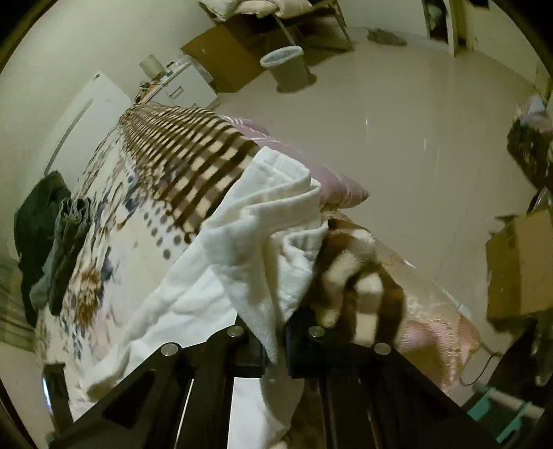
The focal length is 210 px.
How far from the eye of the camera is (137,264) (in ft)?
0.706

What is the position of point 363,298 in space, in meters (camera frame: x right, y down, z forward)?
(0.052, 0.038, 0.112)

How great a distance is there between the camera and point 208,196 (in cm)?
20.2

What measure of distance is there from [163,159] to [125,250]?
0.485 ft

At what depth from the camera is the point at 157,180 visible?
264 millimetres

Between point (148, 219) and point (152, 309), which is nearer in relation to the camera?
point (152, 309)

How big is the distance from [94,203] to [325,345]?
24.97 inches

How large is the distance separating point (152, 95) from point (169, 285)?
164.3 centimetres

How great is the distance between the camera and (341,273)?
0.110 m

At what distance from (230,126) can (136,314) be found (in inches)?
9.83

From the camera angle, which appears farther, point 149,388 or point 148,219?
point 148,219

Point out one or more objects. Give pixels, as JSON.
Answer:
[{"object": "grey waste bin", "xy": [287, 69]}, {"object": "cardboard box", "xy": [518, 263]}]

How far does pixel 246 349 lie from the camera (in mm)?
71

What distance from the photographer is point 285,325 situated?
85 millimetres

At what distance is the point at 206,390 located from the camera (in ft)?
0.155

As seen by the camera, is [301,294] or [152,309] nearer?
[301,294]

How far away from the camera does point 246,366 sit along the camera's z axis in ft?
0.206

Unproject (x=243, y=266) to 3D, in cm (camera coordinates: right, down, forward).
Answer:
(-1.3, 1.3, 8.6)
